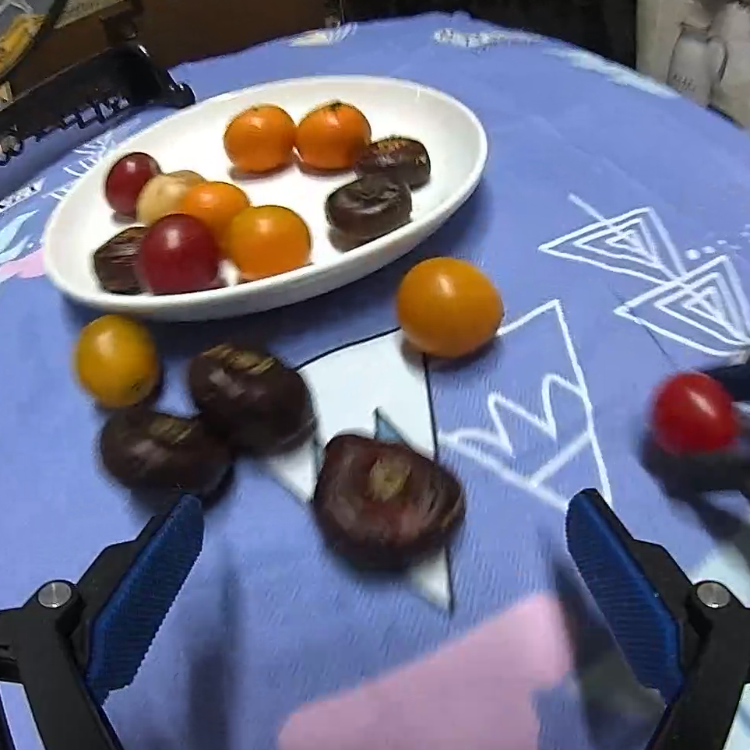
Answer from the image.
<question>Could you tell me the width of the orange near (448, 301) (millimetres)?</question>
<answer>35</answer>
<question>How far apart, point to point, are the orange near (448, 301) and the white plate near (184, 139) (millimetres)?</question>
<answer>268</answer>
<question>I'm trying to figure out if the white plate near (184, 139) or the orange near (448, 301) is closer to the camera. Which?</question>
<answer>orange</answer>
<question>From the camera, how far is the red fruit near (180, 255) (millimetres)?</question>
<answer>175</answer>
